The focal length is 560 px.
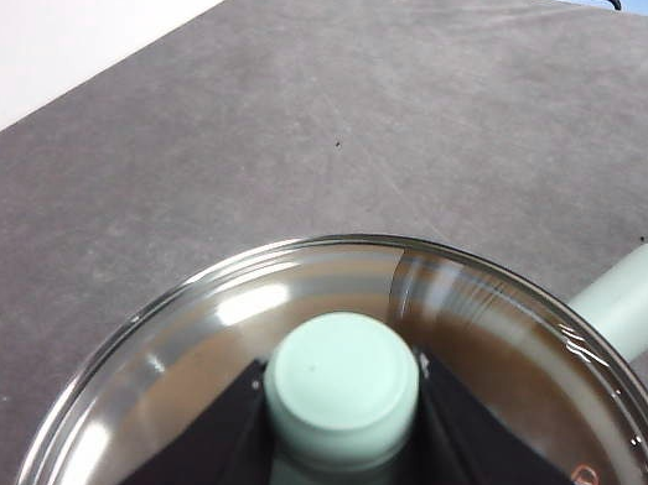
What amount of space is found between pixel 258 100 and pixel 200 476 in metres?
0.488

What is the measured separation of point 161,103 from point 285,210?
207mm

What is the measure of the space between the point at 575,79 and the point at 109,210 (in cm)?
43.3

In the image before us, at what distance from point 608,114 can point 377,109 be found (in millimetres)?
202

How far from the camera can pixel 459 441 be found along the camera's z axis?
0.302ft

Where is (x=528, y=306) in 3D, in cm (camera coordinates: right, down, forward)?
(5.9, 1.9, 16.2)

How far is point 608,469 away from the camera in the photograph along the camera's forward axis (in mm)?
140

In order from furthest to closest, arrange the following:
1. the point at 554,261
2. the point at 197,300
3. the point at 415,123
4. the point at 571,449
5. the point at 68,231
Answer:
1. the point at 415,123
2. the point at 68,231
3. the point at 554,261
4. the point at 197,300
5. the point at 571,449

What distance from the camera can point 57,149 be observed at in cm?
50.3

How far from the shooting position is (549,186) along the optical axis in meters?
0.424

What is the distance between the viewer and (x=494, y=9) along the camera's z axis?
2.132ft

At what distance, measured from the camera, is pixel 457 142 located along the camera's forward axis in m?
0.471

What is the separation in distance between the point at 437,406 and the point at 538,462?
0.068 feet

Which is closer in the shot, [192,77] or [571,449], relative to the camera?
[571,449]

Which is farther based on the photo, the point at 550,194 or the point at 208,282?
the point at 550,194

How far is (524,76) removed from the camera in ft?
1.771

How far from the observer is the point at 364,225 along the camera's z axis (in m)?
0.408

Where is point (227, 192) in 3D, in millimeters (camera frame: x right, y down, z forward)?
(-76, -40, 445)

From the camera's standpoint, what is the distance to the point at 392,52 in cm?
59.4

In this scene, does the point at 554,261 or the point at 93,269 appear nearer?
the point at 554,261

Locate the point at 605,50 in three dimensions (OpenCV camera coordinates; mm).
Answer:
(287, -197, 566)

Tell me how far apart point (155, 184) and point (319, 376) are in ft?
1.273

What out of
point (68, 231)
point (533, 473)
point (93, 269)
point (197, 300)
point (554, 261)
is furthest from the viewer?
point (68, 231)
